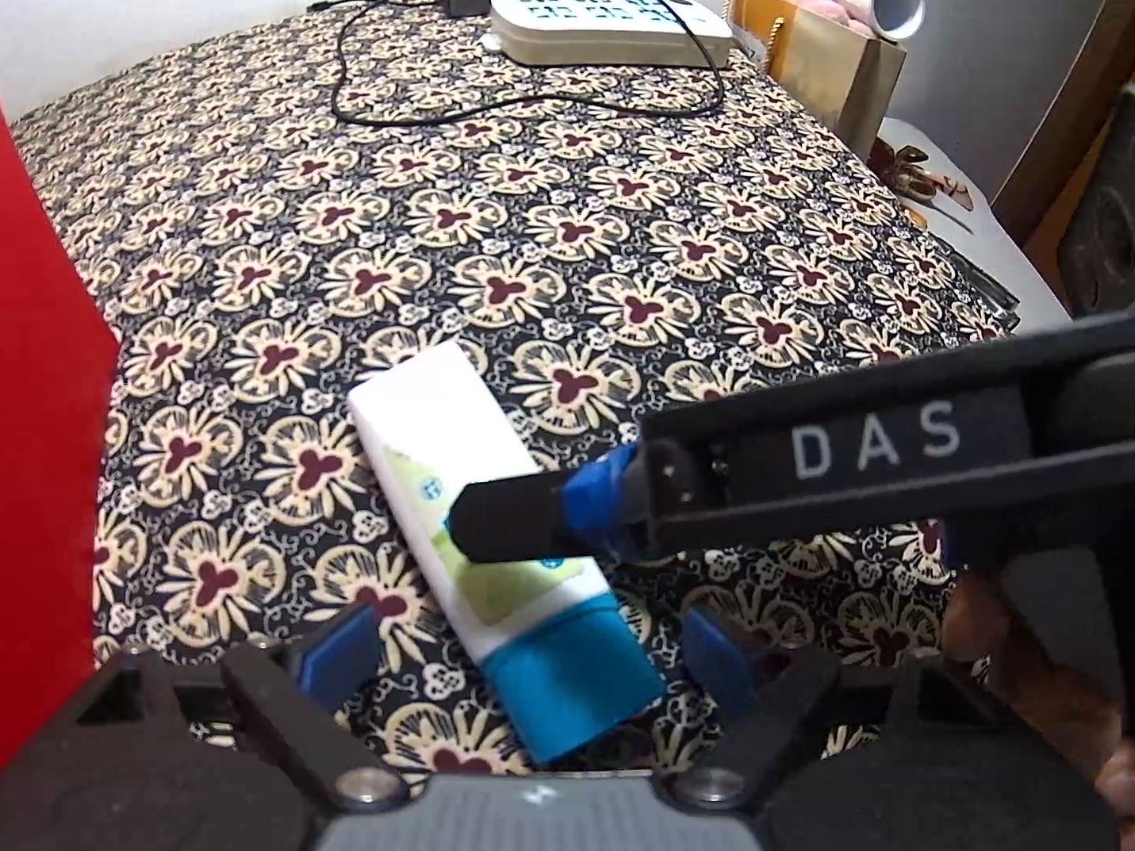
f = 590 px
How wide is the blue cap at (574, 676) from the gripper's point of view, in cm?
3.6 centimeters
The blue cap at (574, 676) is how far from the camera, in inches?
5.2 inches
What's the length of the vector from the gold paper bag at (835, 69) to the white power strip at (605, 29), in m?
0.188 meters
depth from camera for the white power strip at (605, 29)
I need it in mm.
303 millimeters
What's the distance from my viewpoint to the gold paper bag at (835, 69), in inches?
13.2 inches
